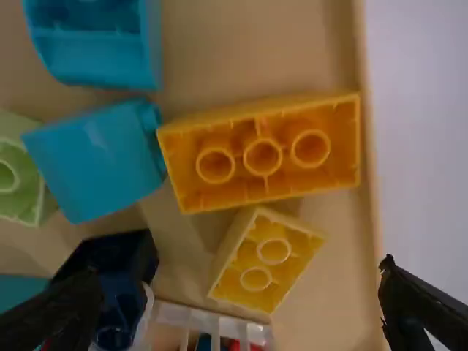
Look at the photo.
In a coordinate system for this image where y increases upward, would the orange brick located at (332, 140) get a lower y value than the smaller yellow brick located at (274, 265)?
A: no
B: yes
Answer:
A
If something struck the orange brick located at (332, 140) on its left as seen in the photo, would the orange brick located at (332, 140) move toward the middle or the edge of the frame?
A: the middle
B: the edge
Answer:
B
